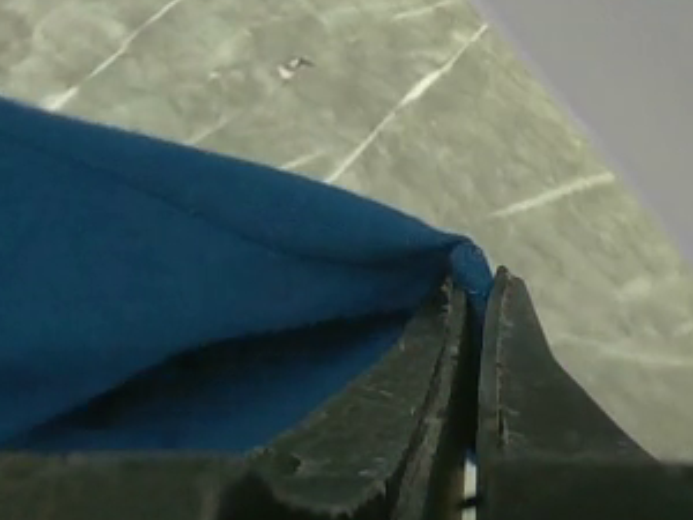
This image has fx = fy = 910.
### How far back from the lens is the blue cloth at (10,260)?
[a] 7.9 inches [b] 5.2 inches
[a]

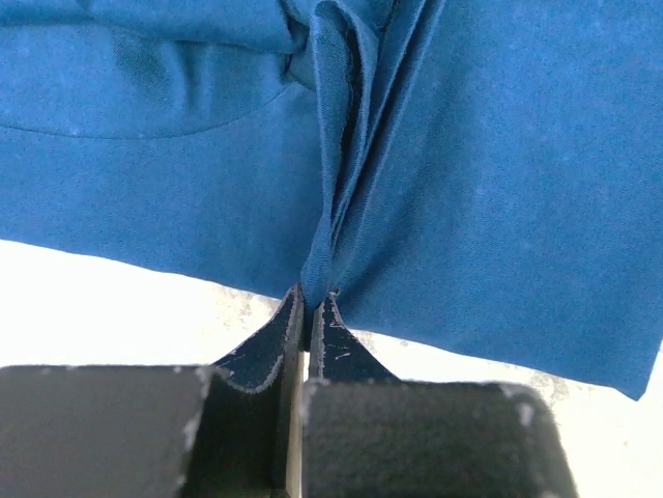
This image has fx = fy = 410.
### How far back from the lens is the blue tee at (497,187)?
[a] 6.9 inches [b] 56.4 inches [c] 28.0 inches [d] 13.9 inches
[a]

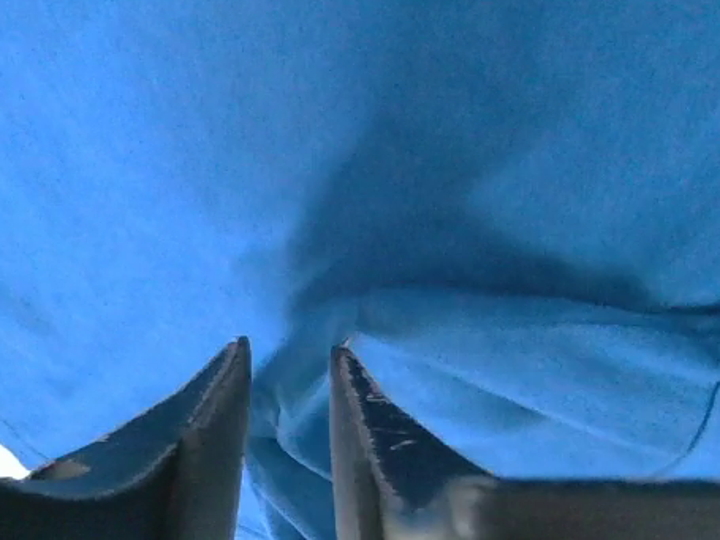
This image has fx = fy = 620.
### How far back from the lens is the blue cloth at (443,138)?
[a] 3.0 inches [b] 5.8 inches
[b]

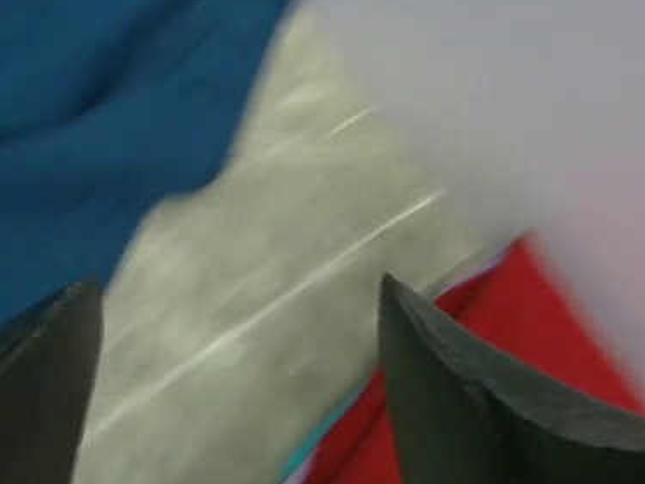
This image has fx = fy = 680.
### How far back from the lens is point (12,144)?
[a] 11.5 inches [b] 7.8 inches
[a]

